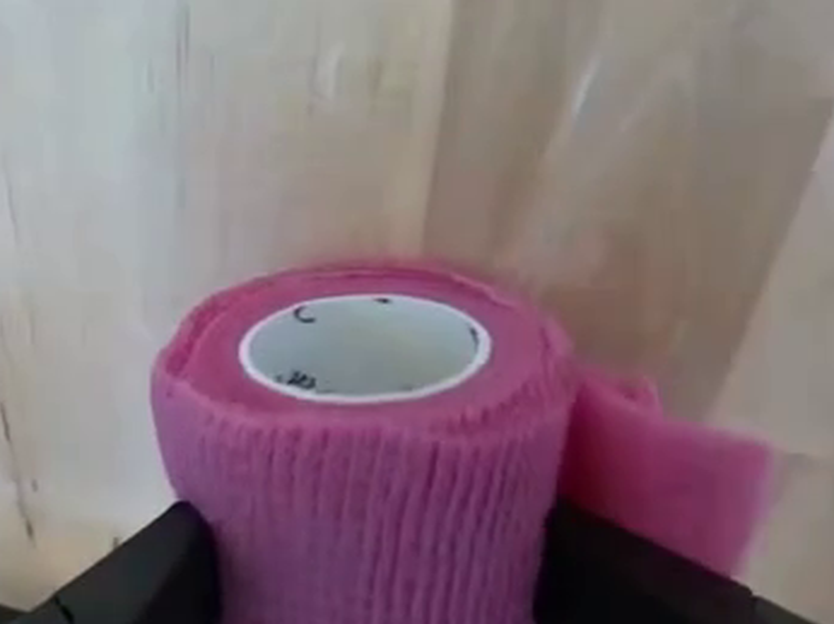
1. Report fingertip-to-bandage at (365, 545) range. A rough figure will do.
approx. 2 centimeters
